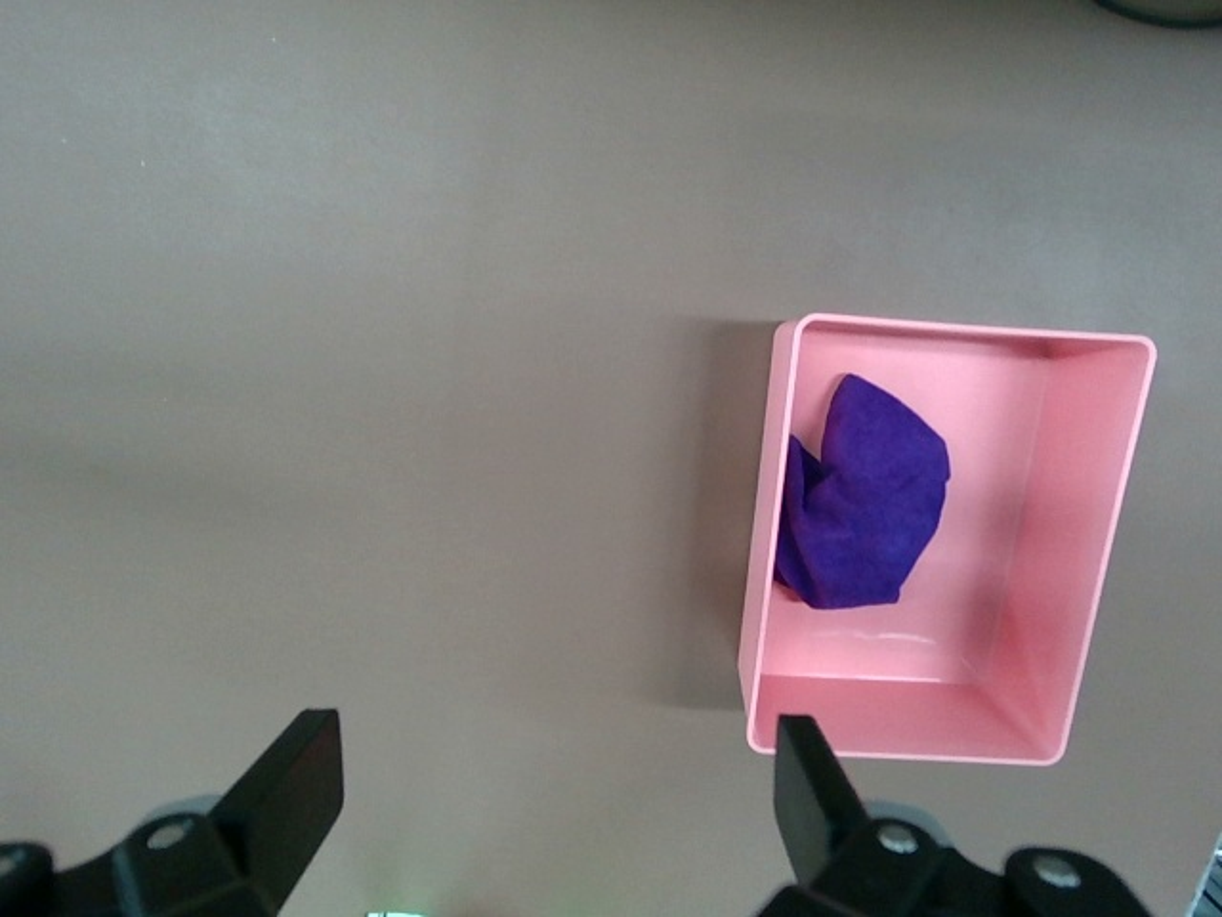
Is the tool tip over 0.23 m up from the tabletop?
yes
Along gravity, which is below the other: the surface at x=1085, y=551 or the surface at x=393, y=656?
surface at x=393, y=656
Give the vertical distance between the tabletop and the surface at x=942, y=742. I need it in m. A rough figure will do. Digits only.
0.08
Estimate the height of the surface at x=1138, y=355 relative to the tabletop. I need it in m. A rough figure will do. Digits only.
0.09
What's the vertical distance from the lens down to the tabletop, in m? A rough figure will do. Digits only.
0.58
